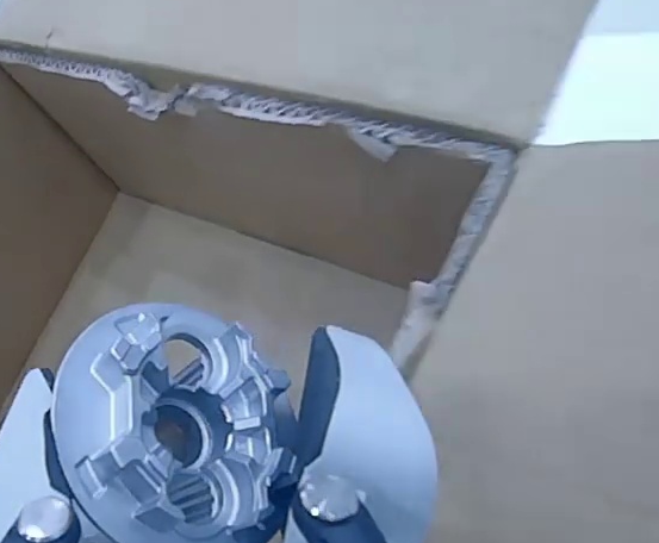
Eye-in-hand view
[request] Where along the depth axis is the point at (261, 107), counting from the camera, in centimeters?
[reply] 26
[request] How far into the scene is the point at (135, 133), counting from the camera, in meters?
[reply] 0.34
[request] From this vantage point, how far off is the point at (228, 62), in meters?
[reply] 0.26
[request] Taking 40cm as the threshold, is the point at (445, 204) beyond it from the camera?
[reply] nope
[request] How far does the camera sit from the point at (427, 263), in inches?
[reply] 13
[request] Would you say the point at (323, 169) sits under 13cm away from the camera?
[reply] nope
